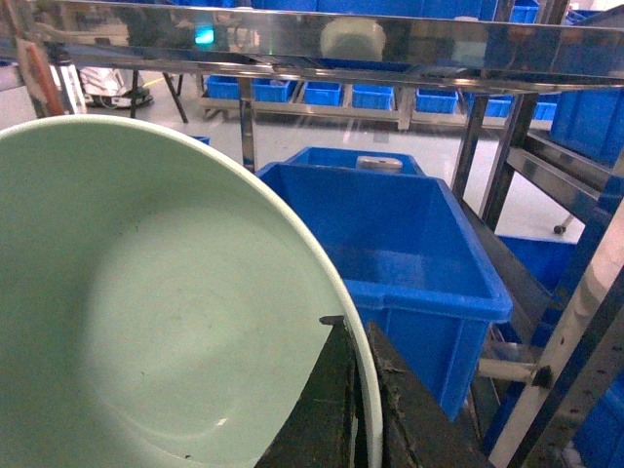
Point (253, 304) sits four inches from the camera.
Going straight from point (595, 313) to point (253, 304) covers twenty-two inches.
Seen from the camera, point (595, 313) lies further off than point (95, 188) by about sixteen inches.
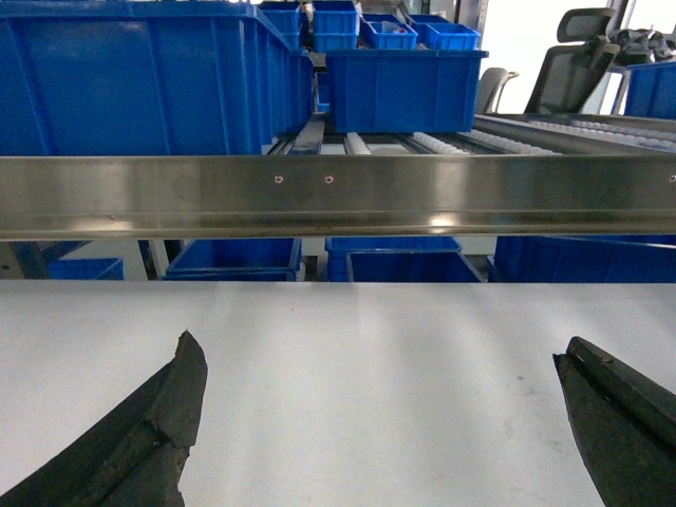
Point (442, 368) sits eighteen inches from the camera.
Going straight from point (549, 298) to point (462, 66) covers twenty-two inches.
Seen from the camera, point (549, 298) lies further off than point (377, 374) by about five inches.
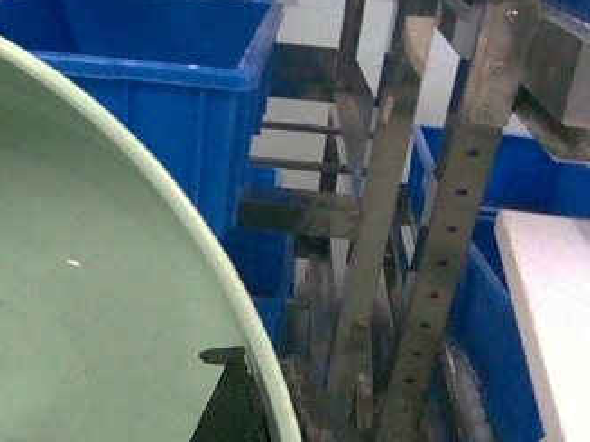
Point (387, 170) sits thirty-one inches from the camera.
Going straight from point (435, 340) to point (387, 170) covers eleven inches.
Seen from the camera, point (421, 403) lies further off than point (497, 49) by about eleven inches.
